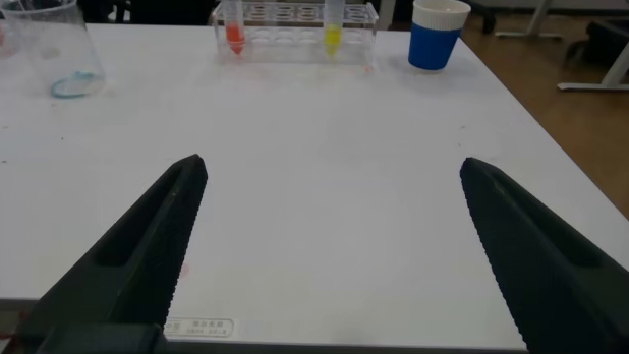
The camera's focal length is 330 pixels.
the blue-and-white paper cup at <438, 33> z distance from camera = 46 cm
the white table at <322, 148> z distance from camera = 37 cm
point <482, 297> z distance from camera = 24 cm
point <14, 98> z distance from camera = 42 cm
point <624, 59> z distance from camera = 191 cm
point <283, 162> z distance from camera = 35 cm
